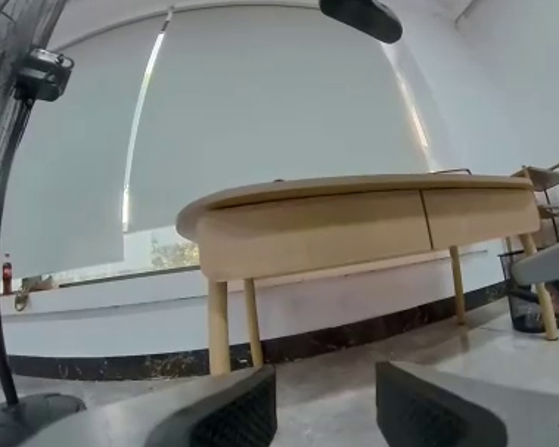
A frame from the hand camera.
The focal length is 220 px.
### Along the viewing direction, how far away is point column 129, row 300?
801 mm

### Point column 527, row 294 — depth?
419 mm

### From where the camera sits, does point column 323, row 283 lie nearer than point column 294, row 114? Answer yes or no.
yes

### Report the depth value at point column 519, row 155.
1128 mm

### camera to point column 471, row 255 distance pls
896 mm

